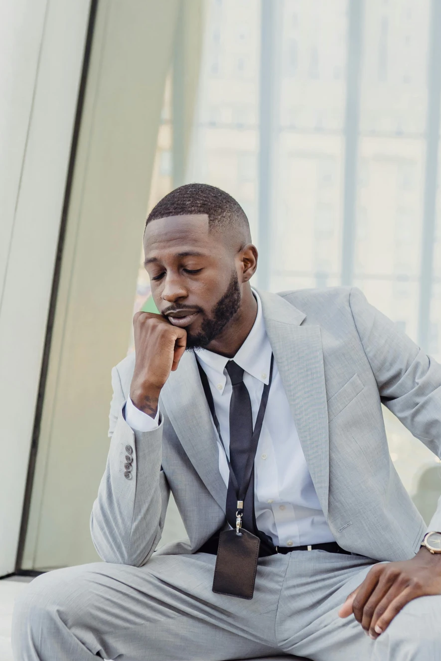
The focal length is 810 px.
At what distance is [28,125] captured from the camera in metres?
2.44

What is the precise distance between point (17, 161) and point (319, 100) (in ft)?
3.37

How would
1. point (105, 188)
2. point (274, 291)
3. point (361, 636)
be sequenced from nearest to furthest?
point (361, 636)
point (274, 291)
point (105, 188)

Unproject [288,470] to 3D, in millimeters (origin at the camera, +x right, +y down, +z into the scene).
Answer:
(132, 273, 1575)

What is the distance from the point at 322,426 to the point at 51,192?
1455 millimetres

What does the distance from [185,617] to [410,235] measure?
1.54 m

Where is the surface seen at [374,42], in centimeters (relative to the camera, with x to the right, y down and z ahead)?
(51, -95, 276)

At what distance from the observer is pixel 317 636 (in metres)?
1.47

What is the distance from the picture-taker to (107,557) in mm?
1552

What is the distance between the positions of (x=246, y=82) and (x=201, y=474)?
5.47 feet

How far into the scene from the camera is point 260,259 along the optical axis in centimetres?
270

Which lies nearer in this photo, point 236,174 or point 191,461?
point 191,461

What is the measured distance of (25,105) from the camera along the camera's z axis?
242 centimetres

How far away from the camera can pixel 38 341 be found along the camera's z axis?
2582mm

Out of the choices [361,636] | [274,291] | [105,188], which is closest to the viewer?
[361,636]

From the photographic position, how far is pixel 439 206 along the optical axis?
2622 mm

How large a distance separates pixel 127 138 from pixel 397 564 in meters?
1.95

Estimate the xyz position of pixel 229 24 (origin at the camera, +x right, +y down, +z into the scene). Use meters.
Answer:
(0.03, -1.05, 2.86)

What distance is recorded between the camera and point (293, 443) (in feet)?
5.24

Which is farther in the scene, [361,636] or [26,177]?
[26,177]

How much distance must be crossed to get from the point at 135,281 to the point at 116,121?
22.3 inches

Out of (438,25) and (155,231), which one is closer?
(155,231)

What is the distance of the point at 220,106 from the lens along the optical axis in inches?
111
